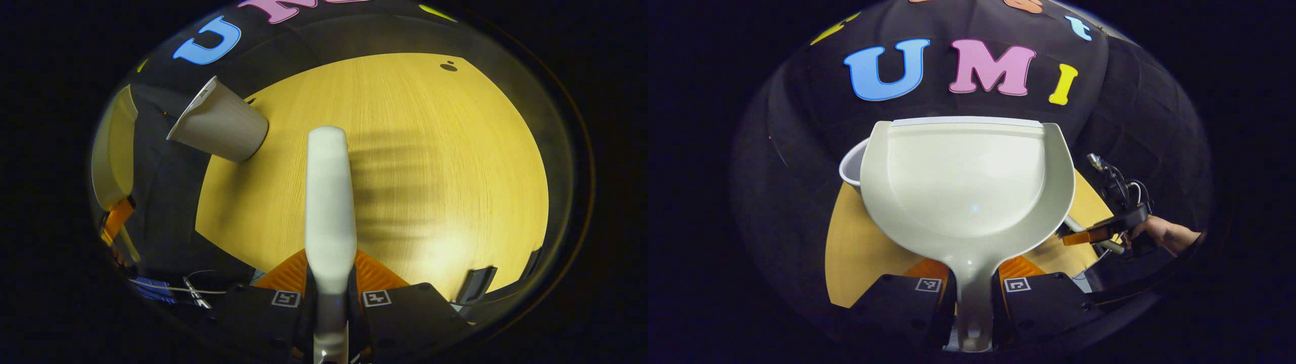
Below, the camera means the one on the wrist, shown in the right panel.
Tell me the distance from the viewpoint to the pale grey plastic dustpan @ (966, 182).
0.144 metres.
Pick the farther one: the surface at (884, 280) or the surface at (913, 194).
The surface at (913, 194).
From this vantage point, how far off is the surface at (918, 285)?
0.067 metres.
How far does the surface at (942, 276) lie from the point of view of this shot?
0.085 metres.
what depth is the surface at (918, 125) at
0.140 metres.
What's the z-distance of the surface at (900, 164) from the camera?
0.143 metres.
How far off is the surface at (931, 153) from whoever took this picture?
0.145 metres.
